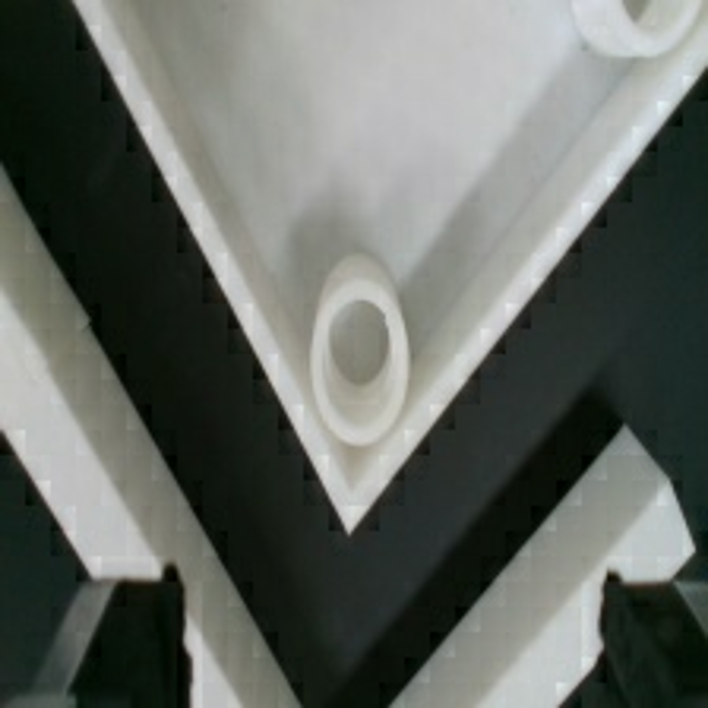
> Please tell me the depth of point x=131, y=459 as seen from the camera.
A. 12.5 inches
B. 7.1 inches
B
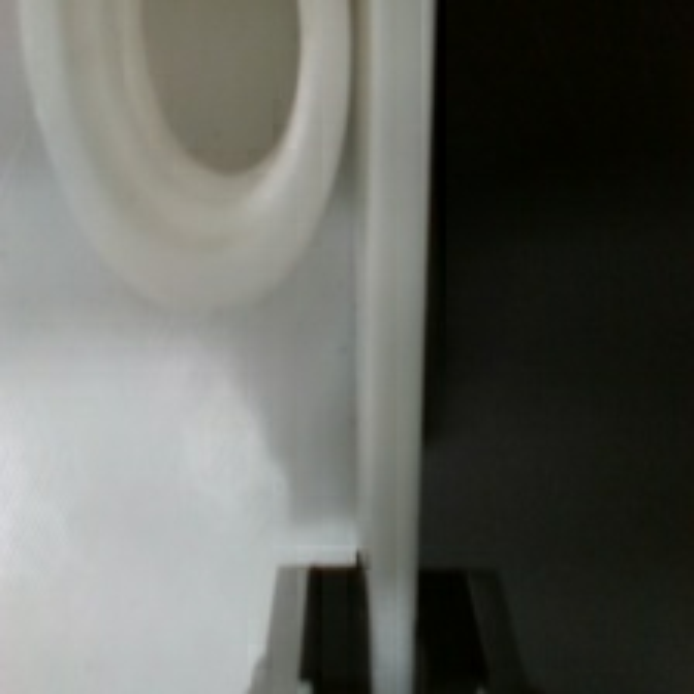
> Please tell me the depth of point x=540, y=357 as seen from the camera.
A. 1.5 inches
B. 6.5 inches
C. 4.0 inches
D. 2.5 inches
C
